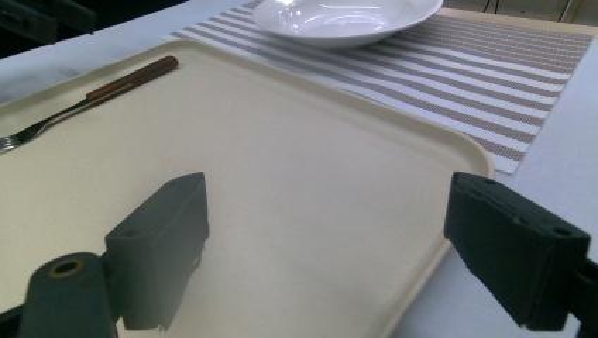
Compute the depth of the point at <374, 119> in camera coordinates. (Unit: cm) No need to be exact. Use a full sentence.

Measured from the camera, the point at <374, 119> is 23 cm away.

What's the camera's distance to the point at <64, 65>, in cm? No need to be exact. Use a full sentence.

The camera sees the point at <64, 65> at a depth of 38 cm.

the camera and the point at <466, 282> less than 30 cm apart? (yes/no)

yes

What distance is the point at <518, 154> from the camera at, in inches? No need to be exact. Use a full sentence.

The point at <518, 154> appears at a camera distance of 8 in.

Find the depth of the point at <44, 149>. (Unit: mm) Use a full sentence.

Relative to the camera, the point at <44, 149> sits at a depth of 248 mm.

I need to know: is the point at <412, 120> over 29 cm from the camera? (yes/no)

no

